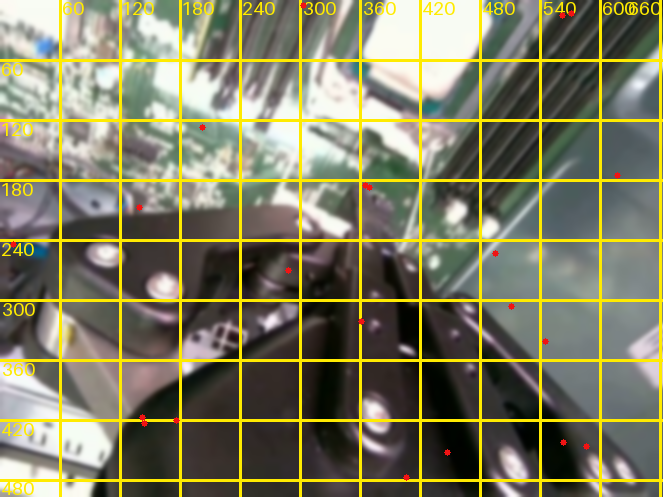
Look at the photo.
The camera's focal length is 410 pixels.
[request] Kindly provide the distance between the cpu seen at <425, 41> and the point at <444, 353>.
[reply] 138 millimetres
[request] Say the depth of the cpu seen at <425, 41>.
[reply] 170 millimetres
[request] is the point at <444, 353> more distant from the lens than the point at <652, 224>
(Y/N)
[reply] N
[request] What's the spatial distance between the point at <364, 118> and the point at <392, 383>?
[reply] 149 millimetres
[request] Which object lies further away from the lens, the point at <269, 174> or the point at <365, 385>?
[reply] the point at <269, 174>
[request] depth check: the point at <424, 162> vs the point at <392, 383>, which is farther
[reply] the point at <424, 162>
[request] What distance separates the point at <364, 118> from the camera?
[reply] 193 millimetres
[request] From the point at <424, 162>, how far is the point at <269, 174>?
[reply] 80 millimetres
